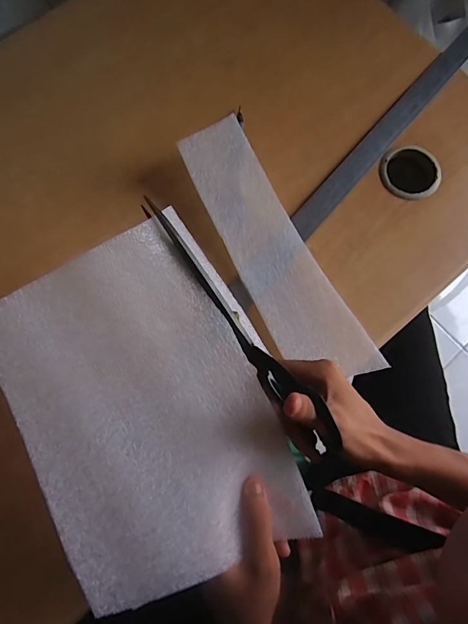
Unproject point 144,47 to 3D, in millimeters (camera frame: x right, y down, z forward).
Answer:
(-108, -318, 476)

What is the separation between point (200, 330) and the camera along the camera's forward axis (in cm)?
31.4

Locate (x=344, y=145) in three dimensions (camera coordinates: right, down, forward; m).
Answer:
(0.127, -0.192, 0.454)

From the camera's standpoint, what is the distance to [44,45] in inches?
18.50

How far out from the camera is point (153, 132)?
461 mm

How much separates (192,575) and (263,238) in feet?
0.998

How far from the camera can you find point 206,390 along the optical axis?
31.1 centimetres

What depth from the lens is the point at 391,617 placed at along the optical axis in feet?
0.918

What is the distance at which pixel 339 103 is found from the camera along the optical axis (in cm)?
46.8

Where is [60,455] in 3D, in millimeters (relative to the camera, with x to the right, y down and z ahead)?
(-125, 103, 283)

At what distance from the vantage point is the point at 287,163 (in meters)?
0.449

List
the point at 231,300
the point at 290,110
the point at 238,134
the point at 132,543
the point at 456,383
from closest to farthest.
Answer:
1. the point at 132,543
2. the point at 231,300
3. the point at 238,134
4. the point at 290,110
5. the point at 456,383

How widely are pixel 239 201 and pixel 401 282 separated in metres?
0.197

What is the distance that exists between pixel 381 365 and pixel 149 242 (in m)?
0.242

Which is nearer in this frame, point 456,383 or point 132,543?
point 132,543

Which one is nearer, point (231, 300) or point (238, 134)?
point (231, 300)

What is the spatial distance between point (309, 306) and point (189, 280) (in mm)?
146

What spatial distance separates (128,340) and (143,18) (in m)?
0.417

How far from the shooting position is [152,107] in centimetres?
46.9

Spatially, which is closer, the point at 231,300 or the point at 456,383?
the point at 231,300

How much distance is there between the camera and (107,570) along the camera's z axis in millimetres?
266

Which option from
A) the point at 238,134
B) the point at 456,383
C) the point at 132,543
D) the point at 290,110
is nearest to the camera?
the point at 132,543

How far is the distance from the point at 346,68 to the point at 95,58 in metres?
0.303
